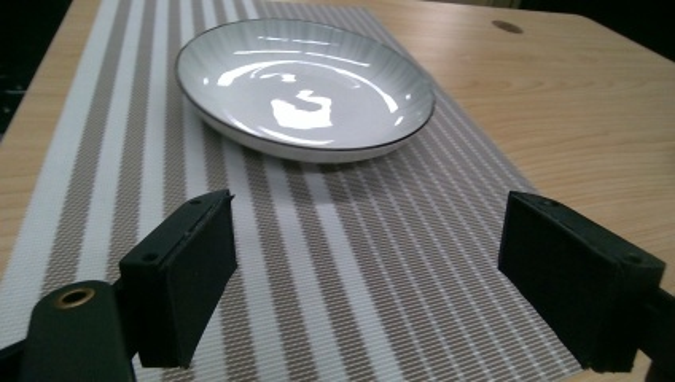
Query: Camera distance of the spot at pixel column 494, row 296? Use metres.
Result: The range from the camera to the spot at pixel column 494, row 296 is 0.177 m.
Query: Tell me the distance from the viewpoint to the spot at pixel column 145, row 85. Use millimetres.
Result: The spot at pixel column 145, row 85 appears at a camera distance of 250 mm.
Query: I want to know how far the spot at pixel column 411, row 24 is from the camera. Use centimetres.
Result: From the viewpoint of this photo, the spot at pixel column 411, row 24 is 44.7 cm away.
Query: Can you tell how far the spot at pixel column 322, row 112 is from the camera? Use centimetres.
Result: Measured from the camera, the spot at pixel column 322, row 112 is 25.9 cm away.
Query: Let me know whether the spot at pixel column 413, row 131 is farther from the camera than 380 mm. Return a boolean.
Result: False
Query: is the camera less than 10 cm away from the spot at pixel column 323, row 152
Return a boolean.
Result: False
